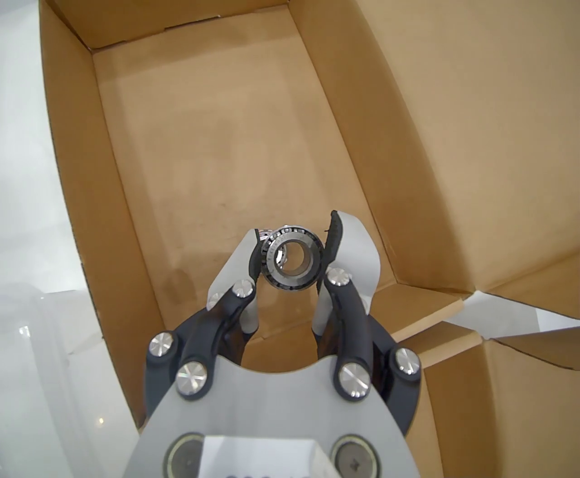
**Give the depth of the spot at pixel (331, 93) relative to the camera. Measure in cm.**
18.6 centimeters

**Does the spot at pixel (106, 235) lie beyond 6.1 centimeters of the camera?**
yes

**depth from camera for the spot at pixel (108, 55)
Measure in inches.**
7.2 inches

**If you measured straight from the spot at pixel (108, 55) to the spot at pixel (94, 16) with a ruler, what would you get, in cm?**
3.2 centimeters

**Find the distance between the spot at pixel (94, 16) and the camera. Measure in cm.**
15.6 centimeters

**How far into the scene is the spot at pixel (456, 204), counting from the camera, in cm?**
12.9 centimeters

